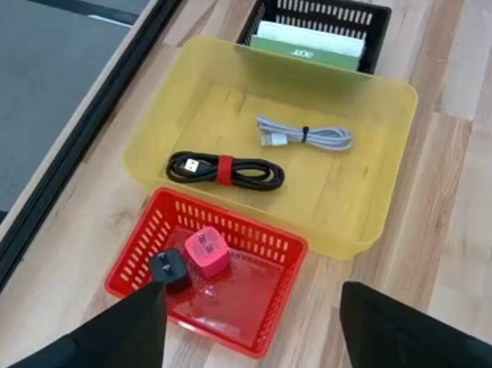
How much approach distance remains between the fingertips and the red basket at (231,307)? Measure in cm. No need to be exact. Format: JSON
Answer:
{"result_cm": 27}
